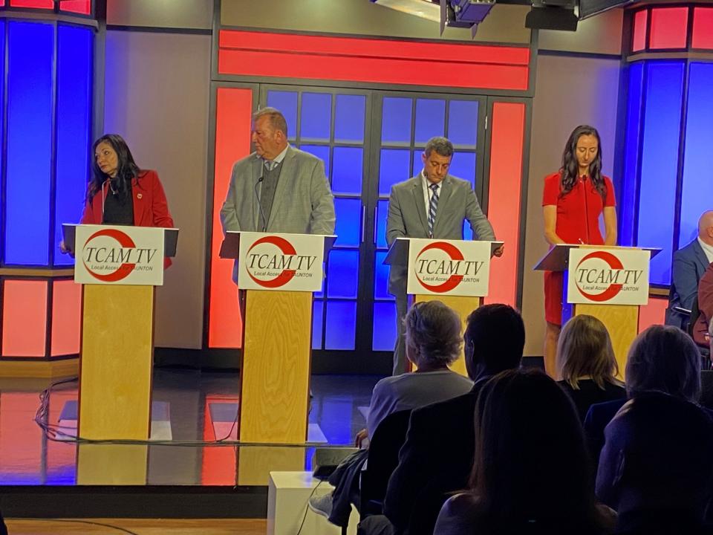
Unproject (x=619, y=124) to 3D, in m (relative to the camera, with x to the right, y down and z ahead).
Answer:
(2.09, -1.13, 7.98)

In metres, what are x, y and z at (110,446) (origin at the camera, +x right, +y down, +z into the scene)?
(-1.23, 0.89, 5.03)

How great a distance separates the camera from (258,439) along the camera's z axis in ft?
17.0

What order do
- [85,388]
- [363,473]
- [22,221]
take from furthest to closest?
[22,221], [85,388], [363,473]

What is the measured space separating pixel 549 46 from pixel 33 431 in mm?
4804

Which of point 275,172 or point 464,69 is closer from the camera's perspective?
point 275,172

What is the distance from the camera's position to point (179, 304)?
7.70 m

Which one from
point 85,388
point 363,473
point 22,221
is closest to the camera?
point 363,473

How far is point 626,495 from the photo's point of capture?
2.23 m

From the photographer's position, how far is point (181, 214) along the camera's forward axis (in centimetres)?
765

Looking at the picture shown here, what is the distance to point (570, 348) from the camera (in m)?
3.29

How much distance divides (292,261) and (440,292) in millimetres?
779

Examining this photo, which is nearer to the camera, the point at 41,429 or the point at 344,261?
the point at 41,429

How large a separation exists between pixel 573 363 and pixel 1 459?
9.40ft

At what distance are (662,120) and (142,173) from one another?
408 cm

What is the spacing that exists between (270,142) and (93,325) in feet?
4.53

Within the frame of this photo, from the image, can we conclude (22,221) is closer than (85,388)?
No

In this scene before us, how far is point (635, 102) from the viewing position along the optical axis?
7840 mm

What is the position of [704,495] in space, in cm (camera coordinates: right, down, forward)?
(77, 50, 222)

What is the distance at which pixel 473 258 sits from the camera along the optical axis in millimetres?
5199

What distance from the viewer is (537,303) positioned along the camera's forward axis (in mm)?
7980

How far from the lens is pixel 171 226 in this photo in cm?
579

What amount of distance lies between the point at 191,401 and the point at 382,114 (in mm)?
2676
